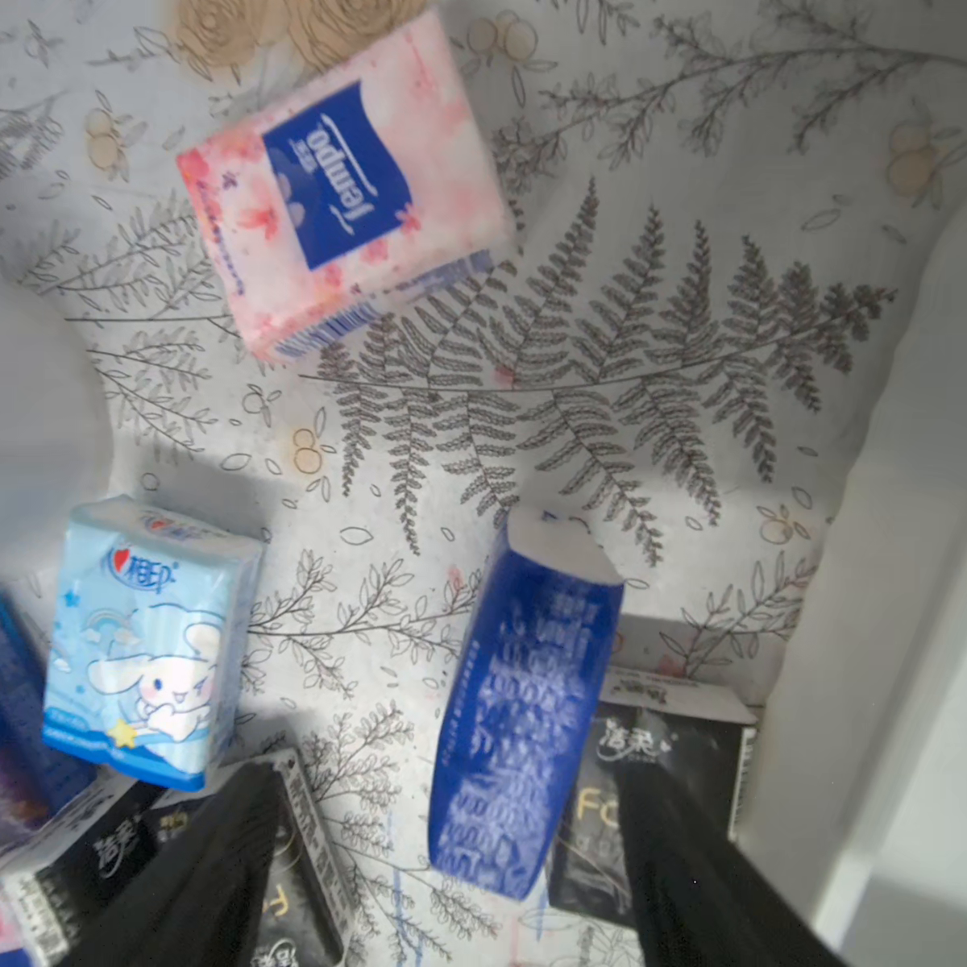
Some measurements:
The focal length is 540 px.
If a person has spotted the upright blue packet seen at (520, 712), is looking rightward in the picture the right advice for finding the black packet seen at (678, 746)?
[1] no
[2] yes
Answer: 2
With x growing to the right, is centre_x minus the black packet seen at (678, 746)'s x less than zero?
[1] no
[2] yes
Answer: 2
